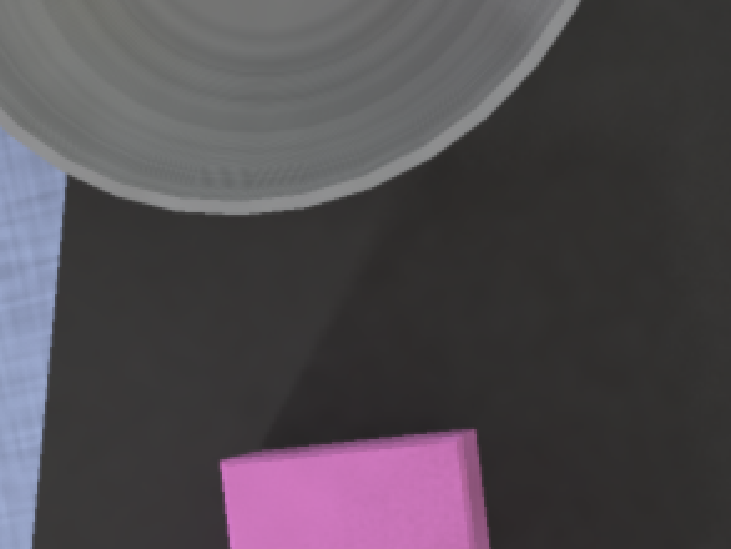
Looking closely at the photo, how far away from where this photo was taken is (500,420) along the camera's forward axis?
41.9 centimetres

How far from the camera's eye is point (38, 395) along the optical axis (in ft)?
1.424

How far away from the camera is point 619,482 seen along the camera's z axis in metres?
0.415

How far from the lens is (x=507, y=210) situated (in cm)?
42.1

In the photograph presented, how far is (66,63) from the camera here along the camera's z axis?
0.417 meters

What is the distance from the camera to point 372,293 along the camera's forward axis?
42.4cm
